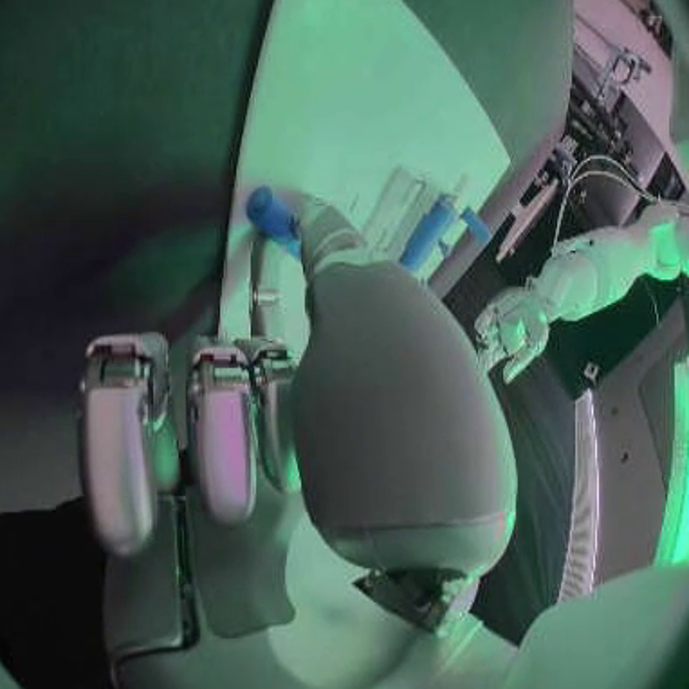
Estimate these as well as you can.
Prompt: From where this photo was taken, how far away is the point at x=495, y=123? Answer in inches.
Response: It's about 7.1 in away.

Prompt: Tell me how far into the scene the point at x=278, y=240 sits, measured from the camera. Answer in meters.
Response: It's 0.115 m away.

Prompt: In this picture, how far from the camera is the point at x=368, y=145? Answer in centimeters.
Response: About 11.5 cm.

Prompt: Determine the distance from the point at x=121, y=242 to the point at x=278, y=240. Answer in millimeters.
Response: Approximately 74 mm.

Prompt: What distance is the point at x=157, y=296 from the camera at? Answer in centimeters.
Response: 9.4 cm or so.

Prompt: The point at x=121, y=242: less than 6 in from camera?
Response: yes

